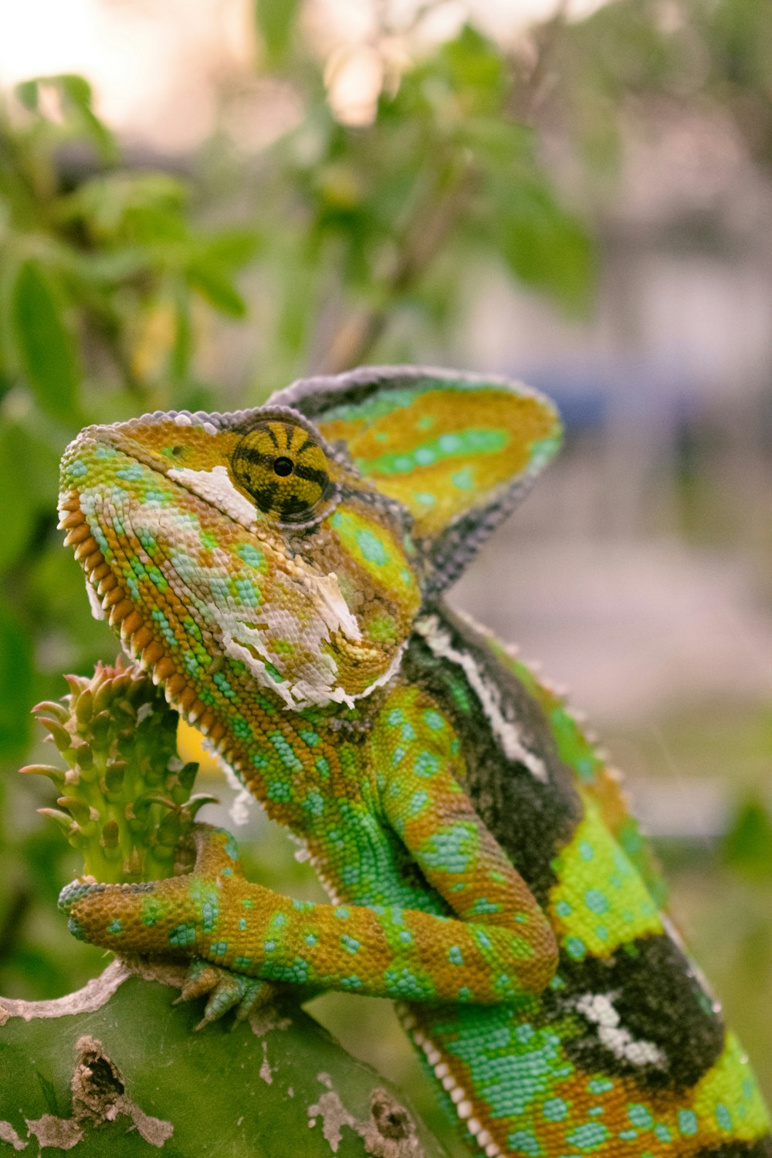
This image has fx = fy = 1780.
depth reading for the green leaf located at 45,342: 42cm
